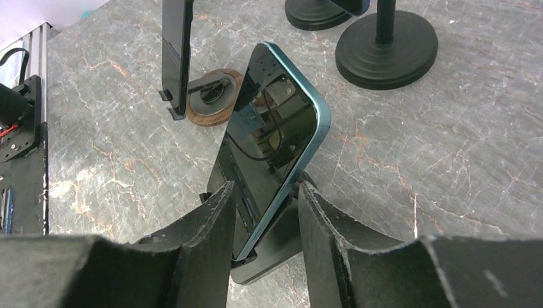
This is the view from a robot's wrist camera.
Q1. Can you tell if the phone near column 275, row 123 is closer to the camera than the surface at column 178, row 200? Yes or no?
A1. yes

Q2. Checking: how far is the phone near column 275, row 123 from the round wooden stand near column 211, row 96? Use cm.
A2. Somewhere around 24.5 centimetres.

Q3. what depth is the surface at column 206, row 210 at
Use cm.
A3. 10.1 centimetres from the camera.

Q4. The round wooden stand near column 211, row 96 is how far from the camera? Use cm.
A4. Looks like 36.9 centimetres.

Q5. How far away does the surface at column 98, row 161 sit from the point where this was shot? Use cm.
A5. That's 40.3 centimetres.

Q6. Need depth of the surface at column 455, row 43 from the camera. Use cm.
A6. The camera is 30.9 centimetres from the surface at column 455, row 43.

